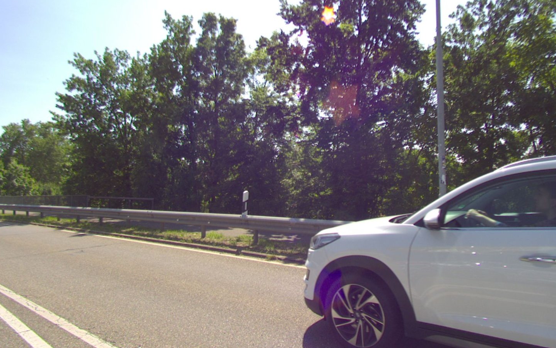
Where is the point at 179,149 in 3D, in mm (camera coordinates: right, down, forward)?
(-5068, -1209, 20090)

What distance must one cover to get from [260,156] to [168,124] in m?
4.81

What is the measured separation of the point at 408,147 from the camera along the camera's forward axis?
1404 cm

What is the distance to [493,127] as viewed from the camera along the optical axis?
10.5 meters

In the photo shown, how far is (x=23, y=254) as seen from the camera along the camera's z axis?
9.65 meters

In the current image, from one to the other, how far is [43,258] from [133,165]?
1516cm

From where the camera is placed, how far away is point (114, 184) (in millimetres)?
24225

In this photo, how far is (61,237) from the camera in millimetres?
13311

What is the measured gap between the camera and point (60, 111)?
2261 centimetres

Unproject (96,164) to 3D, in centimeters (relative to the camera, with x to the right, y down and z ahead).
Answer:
(-1128, -59, 2451)

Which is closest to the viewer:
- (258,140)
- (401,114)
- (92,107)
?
(401,114)

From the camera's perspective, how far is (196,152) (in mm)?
18396

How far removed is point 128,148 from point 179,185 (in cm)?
564

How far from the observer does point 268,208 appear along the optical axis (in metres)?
17.2

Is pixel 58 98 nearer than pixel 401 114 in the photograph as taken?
No

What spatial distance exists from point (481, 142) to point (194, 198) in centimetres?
1260

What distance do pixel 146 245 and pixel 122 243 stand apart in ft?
3.70

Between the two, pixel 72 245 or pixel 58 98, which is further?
pixel 58 98

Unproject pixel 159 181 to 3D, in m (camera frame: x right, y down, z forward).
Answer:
(-6.41, 0.43, 21.09)

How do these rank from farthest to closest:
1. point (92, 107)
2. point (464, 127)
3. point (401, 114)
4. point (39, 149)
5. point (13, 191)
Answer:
1. point (39, 149)
2. point (13, 191)
3. point (92, 107)
4. point (401, 114)
5. point (464, 127)

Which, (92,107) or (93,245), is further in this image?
(92,107)

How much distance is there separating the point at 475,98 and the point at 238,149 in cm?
981

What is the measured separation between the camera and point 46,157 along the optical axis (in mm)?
79089
